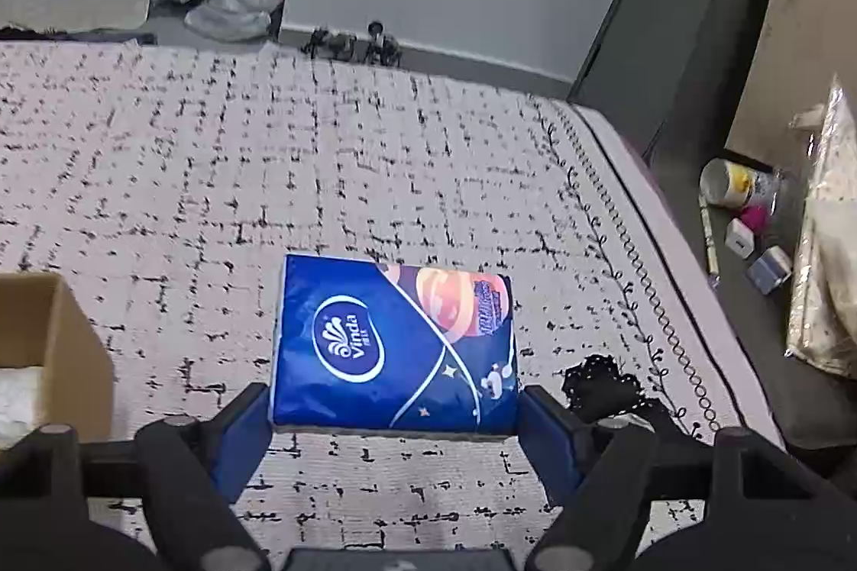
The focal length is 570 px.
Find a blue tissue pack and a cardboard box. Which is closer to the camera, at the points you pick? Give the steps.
Blue tissue pack: at (373, 344), depth ≈ 14.6 cm
Cardboard box: at (55, 330), depth ≈ 19.2 cm
Depths: 14.6 < 19.2
Answer: blue tissue pack
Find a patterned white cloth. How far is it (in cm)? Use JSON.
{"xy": [161, 175], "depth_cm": 42.2}
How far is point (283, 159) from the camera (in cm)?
46.7
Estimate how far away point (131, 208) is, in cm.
39.0
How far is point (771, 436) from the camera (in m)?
0.37
